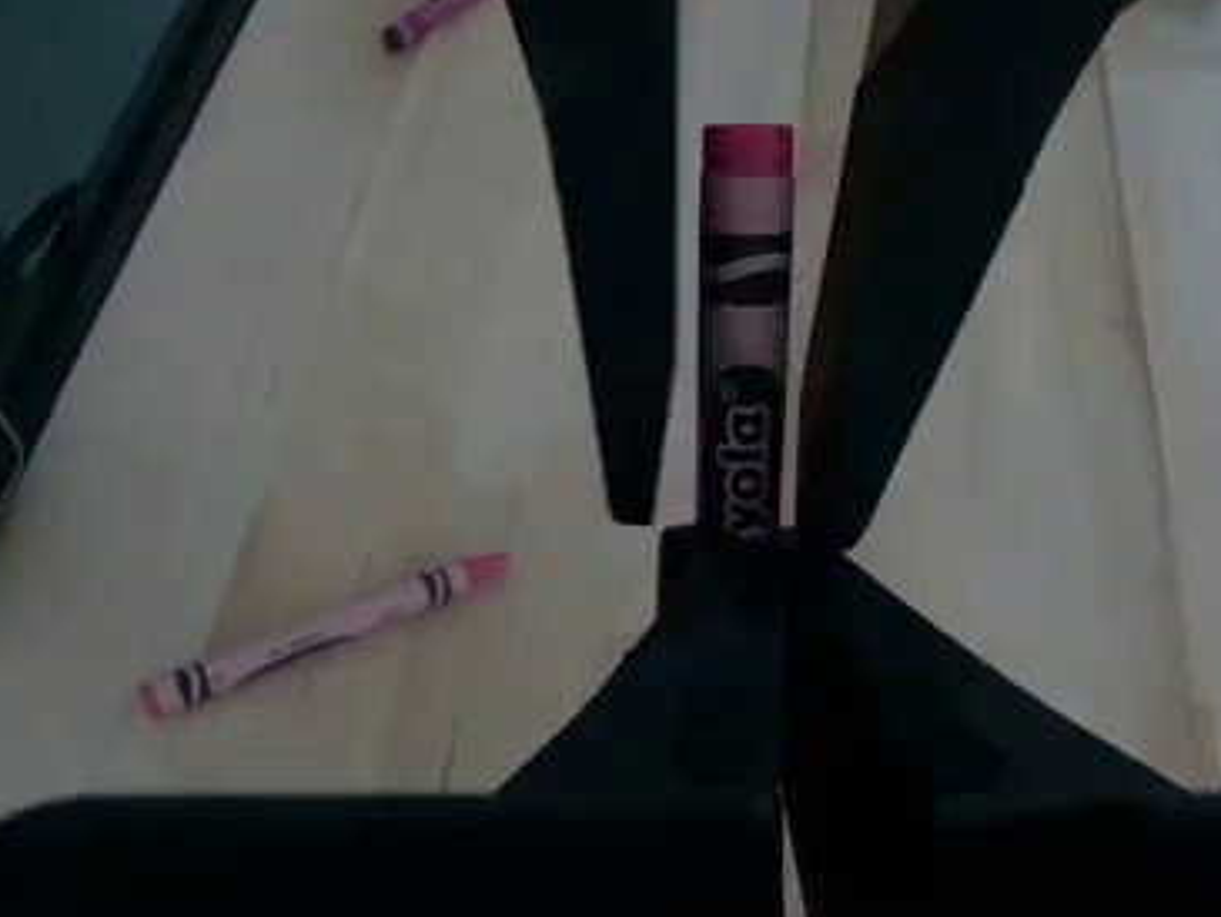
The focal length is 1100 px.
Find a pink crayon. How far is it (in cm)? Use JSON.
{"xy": [202, 681], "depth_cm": 25.5}
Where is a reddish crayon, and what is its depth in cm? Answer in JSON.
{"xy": [744, 332], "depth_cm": 10.1}
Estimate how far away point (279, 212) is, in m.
0.331
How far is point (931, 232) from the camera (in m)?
0.094
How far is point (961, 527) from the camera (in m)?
0.338
